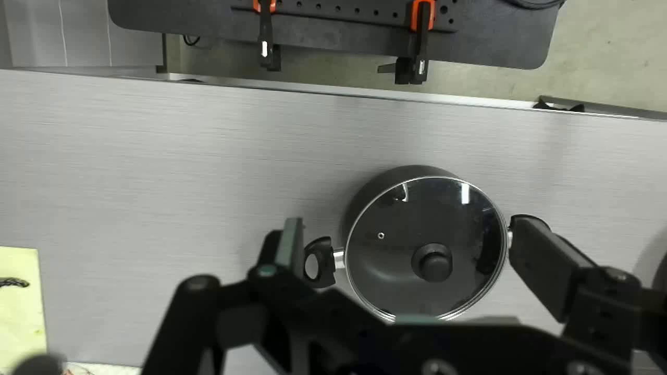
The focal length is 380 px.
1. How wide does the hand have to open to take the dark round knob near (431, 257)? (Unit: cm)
5.9
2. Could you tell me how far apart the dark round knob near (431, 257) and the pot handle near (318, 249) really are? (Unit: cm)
16.8
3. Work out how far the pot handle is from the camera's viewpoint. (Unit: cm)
57.6
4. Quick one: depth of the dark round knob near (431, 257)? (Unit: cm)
56.3
